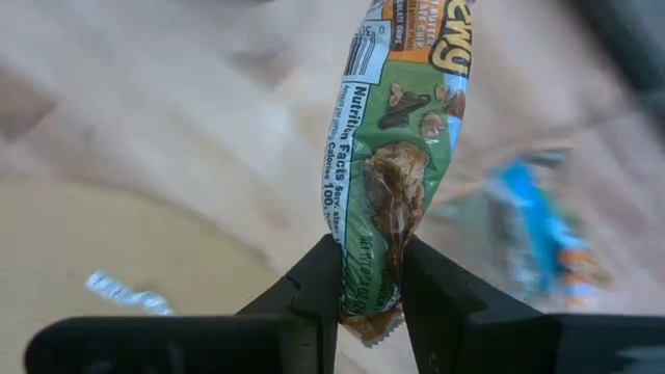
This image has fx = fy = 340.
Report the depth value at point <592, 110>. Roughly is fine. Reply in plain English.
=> 0.28 m from the camera.
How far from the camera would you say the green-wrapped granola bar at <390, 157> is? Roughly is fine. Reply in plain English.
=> That's 0.10 m.
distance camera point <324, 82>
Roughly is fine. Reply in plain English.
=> Somewhere near 0.24 m.
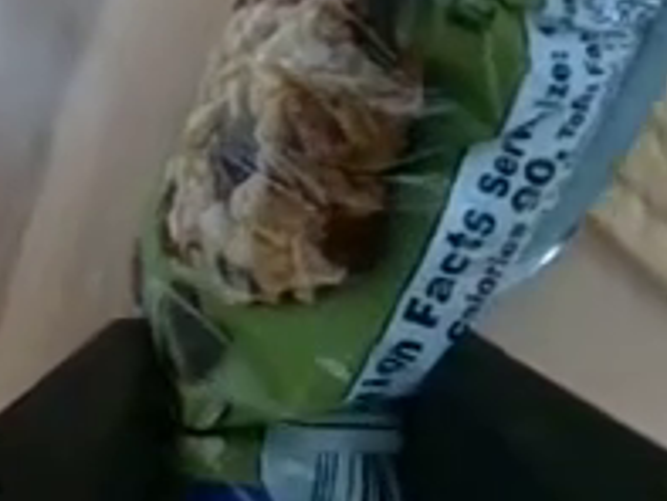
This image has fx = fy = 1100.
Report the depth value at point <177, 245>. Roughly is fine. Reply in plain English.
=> 0.09 m from the camera.
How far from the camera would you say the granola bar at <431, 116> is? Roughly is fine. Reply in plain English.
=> That's 0.08 m.
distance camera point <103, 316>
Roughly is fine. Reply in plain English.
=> Somewhere near 0.11 m.
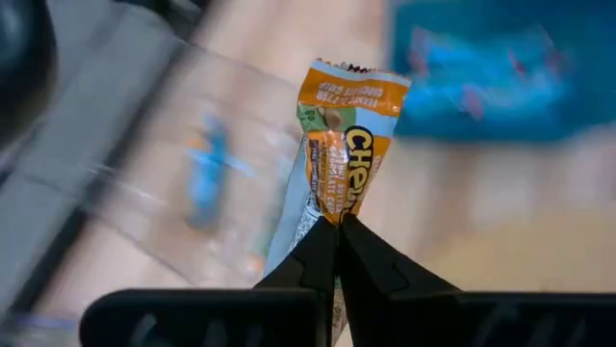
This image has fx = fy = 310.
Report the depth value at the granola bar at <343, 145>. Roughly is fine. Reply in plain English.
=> 0.10 m from the camera.
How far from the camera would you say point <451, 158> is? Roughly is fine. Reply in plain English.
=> That's 0.29 m.
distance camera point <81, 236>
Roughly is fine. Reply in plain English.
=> Somewhere near 0.33 m.
